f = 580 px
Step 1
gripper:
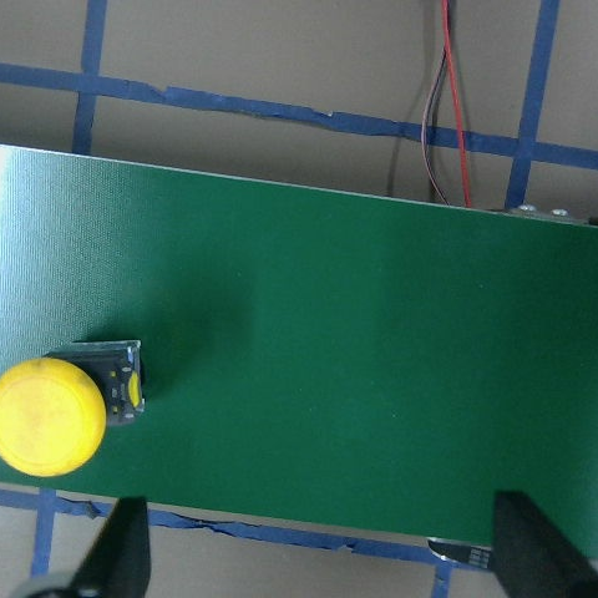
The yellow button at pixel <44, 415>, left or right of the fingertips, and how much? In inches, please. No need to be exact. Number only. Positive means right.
-4
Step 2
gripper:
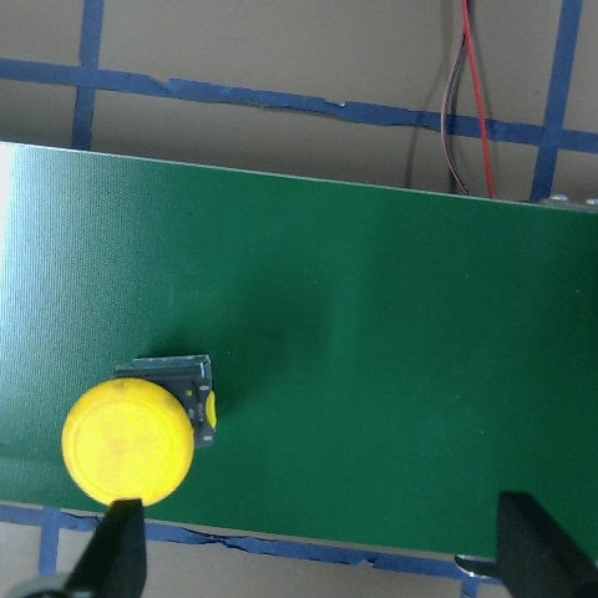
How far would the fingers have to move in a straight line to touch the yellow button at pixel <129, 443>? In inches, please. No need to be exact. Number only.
3
